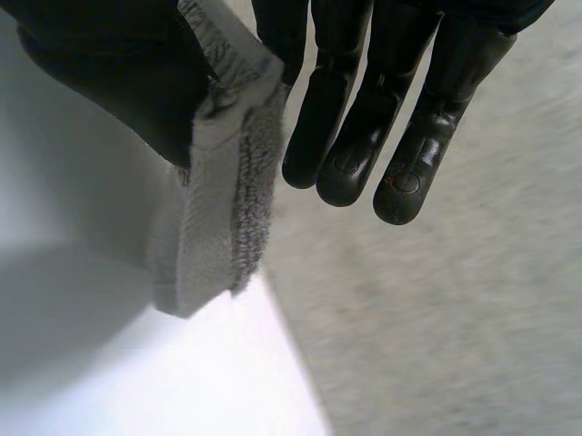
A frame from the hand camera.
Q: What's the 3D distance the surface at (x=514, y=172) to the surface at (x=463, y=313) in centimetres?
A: 23.2 cm
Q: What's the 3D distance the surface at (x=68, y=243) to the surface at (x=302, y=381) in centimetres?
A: 45.1 cm
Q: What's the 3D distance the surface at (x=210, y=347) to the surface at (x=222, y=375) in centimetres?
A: 3.9 cm
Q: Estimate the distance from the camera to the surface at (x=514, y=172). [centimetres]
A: 54.0 cm
